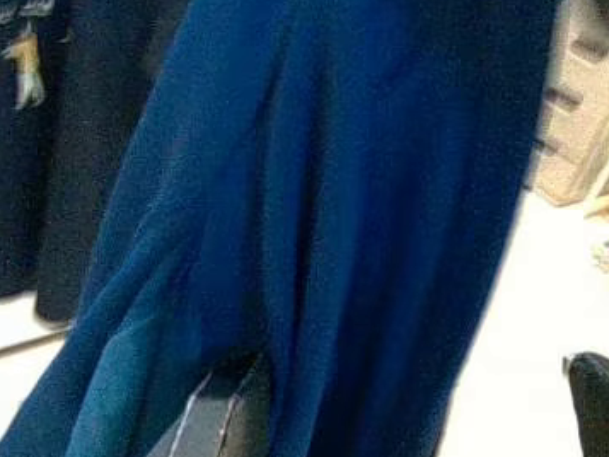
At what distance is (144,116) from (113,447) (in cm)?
4.8

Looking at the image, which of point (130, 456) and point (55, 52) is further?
point (55, 52)

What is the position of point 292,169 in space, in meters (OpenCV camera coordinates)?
(-0.002, -0.009, 0.109)

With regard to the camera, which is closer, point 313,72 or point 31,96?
point 313,72

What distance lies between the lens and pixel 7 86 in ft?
2.027

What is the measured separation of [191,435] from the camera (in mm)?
82

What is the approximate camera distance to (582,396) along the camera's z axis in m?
0.107

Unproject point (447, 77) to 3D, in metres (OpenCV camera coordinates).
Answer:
(0.022, -0.024, 0.107)

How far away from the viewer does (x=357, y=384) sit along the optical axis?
0.340 ft

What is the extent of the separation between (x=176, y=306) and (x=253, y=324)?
0.011 metres

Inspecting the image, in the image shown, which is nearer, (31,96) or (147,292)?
(147,292)

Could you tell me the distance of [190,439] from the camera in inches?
3.21

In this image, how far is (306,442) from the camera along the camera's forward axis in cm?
10.2

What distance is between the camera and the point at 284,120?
4.35 inches

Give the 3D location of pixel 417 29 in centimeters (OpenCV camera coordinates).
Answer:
(1.8, -3.1, 10.8)

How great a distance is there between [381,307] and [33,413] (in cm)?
6.0

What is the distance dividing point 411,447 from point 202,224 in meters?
0.046

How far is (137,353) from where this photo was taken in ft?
0.336

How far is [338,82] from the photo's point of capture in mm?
109

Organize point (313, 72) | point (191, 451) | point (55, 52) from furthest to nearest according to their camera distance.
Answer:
point (55, 52), point (313, 72), point (191, 451)

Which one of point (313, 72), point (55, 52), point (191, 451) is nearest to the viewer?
point (191, 451)
